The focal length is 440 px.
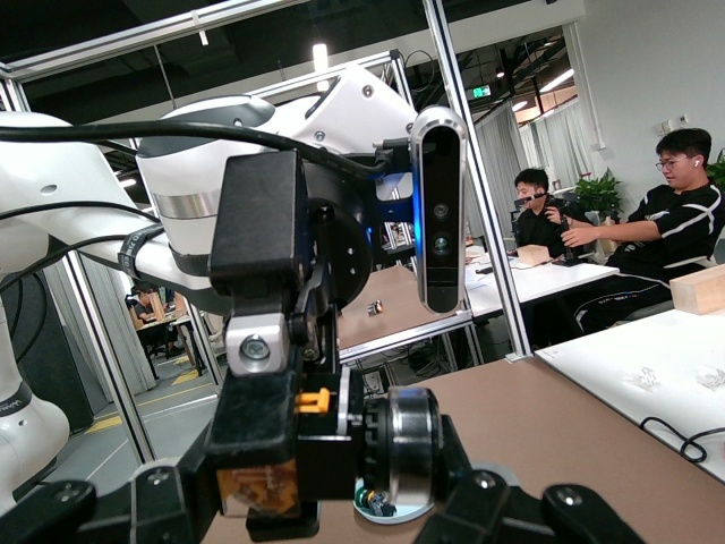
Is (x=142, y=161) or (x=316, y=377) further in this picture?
(x=142, y=161)

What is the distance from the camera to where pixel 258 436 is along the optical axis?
116mm

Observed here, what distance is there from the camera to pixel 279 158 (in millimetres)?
159

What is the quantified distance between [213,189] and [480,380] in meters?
1.149

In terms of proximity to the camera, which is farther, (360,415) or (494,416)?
(494,416)

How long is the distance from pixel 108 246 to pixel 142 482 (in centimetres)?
28.5

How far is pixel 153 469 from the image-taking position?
4.49 inches

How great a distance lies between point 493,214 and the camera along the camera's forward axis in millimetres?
1265

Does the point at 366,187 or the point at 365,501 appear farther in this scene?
the point at 365,501

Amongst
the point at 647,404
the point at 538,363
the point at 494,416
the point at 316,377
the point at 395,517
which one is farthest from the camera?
the point at 538,363

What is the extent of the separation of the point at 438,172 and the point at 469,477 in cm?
11.9

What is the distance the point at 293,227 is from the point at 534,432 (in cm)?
92.8

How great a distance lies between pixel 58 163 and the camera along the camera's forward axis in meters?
0.342

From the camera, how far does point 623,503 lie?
0.662 meters

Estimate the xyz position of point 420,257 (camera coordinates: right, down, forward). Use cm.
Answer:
(2.6, -0.7, 20.3)

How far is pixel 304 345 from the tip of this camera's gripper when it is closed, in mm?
47

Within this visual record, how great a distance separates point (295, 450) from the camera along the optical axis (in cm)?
11.8

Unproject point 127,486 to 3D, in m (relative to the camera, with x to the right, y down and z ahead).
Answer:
(-0.062, 0.055, 0.113)

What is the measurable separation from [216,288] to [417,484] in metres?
0.082

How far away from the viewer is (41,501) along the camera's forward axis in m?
0.100

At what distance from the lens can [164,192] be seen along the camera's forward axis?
0.232 metres

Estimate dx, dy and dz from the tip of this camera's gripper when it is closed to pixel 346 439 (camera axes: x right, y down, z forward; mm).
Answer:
(6, -16, -47)

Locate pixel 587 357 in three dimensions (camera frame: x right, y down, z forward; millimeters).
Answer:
(606, 228, 1190)

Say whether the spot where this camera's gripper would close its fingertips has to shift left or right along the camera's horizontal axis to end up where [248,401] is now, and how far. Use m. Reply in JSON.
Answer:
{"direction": "left", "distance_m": 0.022}

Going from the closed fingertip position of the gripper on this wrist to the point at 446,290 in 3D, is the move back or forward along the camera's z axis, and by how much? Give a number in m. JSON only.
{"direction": "forward", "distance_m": 0.046}

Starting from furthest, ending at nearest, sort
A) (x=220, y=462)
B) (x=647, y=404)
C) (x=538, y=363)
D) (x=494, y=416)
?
(x=538, y=363), (x=494, y=416), (x=647, y=404), (x=220, y=462)

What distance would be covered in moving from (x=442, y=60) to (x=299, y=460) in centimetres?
129.9
